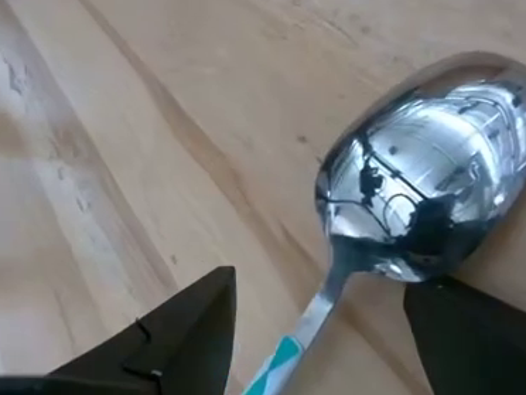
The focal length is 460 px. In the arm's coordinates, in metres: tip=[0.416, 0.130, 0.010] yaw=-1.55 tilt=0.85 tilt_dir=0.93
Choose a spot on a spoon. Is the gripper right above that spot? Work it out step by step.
Spoon: at (431, 164)
Going straight down, the gripper lands at: (321, 284)
Gap right in the picture ≈ 0.030 m
Gap up in the picture ≈ 0.023 m
Picture right, in the arm's axes = (cos(yaw), sin(yaw)) = (cos(-1.55), sin(-1.55)) = (0.021, -1.000)
Picture up, in the arm's axes = (-sin(yaw), cos(yaw)) = (1.000, 0.021)
Move = gap right × picture right + gap up × picture up = 0.030 × (0.021, -1.000) + 0.023 × (1.000, 0.021) = (0.024, -0.030) m
New position = tip + move = (0.416, 0.130) + (0.024, -0.030) = (0.440, 0.100) m
Length of the move = √(0.024² + (-0.030)²) = 0.038 m
Lined up (within 0.02 m)? 0.038 ≥ 0.02, so no
